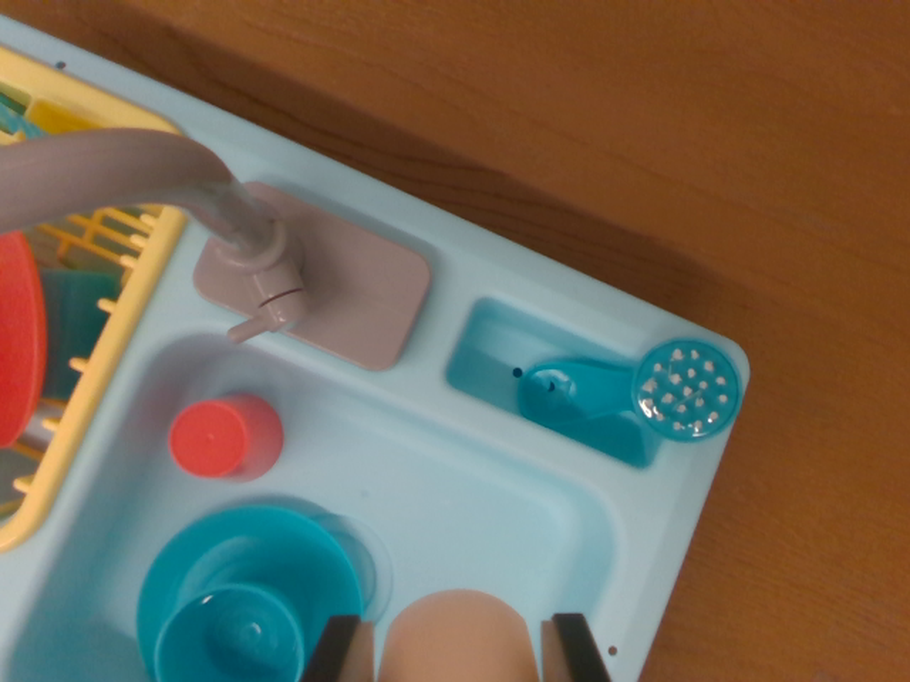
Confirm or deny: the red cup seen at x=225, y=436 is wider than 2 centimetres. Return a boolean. True
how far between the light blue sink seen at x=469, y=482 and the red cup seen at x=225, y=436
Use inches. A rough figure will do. Looks like 5 inches.
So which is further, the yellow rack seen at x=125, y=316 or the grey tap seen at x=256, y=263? The more distant is the yellow rack.
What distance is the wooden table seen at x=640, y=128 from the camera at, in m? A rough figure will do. Roughly 0.46 metres.
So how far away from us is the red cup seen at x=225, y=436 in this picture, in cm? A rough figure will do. It's about 35 centimetres away.
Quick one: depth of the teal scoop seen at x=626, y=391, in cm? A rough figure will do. Around 36 centimetres.
